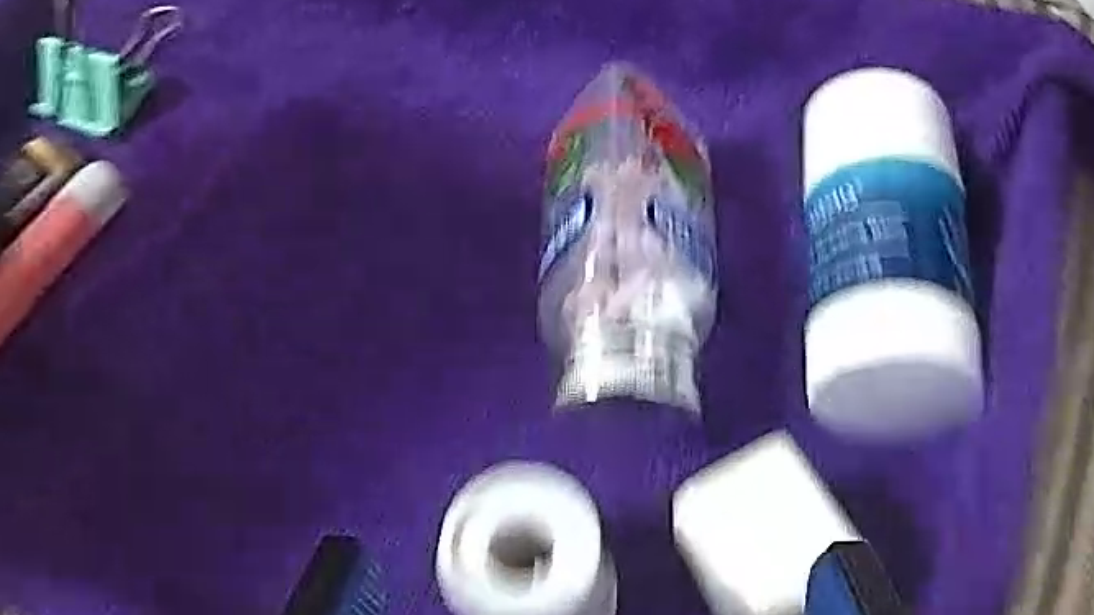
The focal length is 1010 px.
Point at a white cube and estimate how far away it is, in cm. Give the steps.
Location: (765, 519)
Endpoints: (698, 586), (829, 492)
Size in the image = sqrt((829 - 698)^2 + (586 - 492)^2) = 161 px
Physical size: about 2.9 cm
Distance from the camera = focal length * physical size / size in the image = 1010 * 2.9 / 161 = 18.2 cm
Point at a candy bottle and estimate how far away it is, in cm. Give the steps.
Location: (625, 240)
Endpoints: (542, 239), (715, 239)
Size in the image = 715 - 542 = 173 px
Physical size: about 3.7 cm
Distance from the camera = focal length * physical size / size in the image = 1010 * 3.7 / 173 = 21.6 cm
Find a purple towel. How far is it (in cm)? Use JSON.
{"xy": [330, 174], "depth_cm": 26.6}
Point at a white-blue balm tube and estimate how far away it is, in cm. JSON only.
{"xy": [888, 256], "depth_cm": 19.2}
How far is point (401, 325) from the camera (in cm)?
23.7
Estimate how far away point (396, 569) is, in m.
0.203
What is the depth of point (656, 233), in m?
0.203
